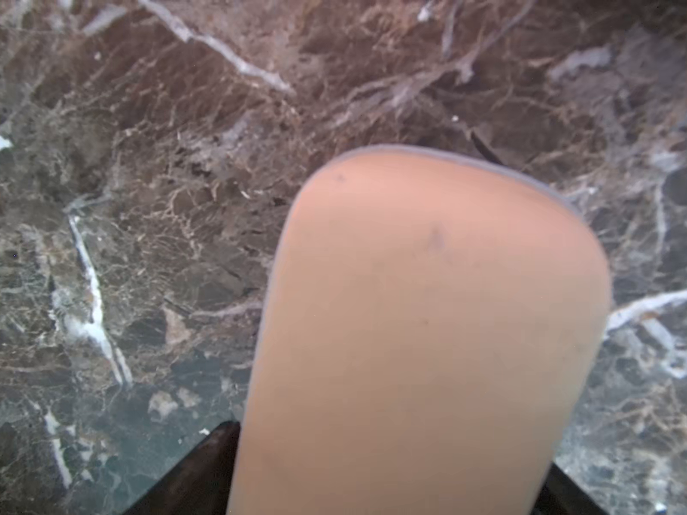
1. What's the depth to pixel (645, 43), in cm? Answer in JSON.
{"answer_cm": 7.4}
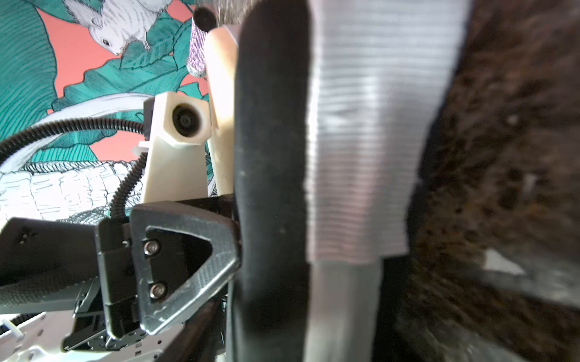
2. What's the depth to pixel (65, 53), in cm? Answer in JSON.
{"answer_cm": 48.5}
